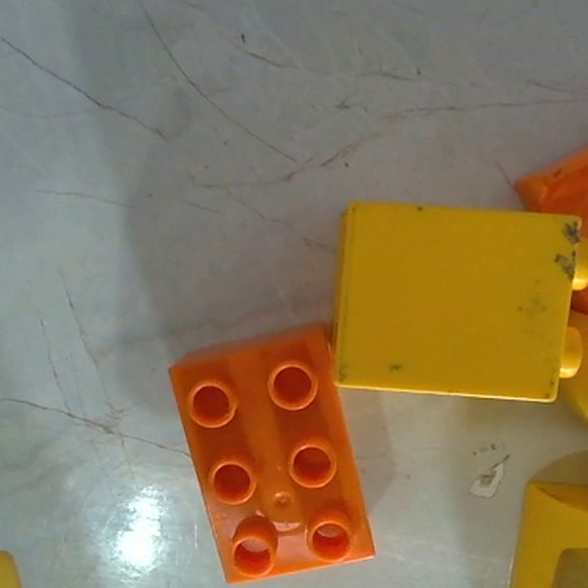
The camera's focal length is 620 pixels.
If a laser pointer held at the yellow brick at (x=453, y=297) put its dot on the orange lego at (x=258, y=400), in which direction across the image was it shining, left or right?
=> left
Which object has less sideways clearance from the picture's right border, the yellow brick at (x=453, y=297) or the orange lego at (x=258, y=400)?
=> the yellow brick
